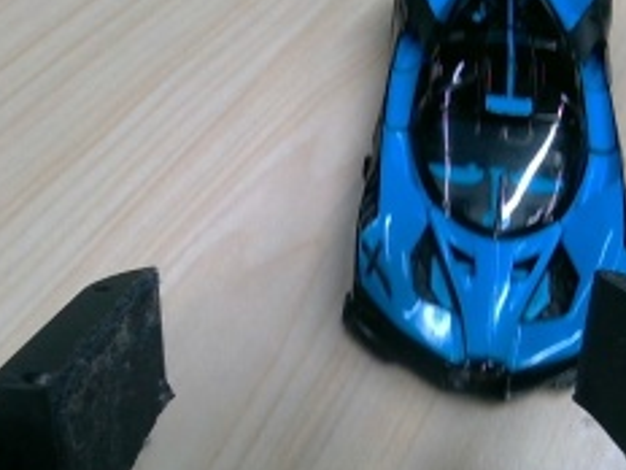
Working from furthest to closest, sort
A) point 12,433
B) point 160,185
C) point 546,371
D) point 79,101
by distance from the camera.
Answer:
1. point 79,101
2. point 160,185
3. point 546,371
4. point 12,433

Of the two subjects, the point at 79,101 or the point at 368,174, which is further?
the point at 79,101

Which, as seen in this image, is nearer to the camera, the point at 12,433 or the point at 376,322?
the point at 12,433

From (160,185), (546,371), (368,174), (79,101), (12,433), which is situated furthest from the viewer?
(79,101)

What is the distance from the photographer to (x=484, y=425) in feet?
0.444

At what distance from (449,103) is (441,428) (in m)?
0.082

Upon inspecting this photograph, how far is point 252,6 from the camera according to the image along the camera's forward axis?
224 millimetres

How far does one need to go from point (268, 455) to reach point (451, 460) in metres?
0.042

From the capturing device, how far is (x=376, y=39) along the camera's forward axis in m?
0.212

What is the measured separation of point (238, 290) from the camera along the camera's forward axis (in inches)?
6.20

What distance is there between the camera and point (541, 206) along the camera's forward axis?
0.141 meters

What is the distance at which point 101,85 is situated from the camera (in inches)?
8.00

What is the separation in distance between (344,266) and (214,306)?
0.037 metres

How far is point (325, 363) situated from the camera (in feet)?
0.476

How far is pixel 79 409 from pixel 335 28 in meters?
0.180

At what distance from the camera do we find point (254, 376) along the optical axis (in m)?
0.144

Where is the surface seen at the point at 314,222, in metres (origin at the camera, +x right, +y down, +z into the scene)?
(0.000, -0.003, 0.169)

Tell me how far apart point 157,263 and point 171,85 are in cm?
7.1

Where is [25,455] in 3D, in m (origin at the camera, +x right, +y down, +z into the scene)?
(-0.032, 0.025, 0.064)

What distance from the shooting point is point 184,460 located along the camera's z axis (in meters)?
0.133

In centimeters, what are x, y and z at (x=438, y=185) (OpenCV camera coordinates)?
(3.1, -1.2, 14.4)

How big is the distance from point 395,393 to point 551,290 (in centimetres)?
4.4

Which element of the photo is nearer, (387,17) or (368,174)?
(368,174)
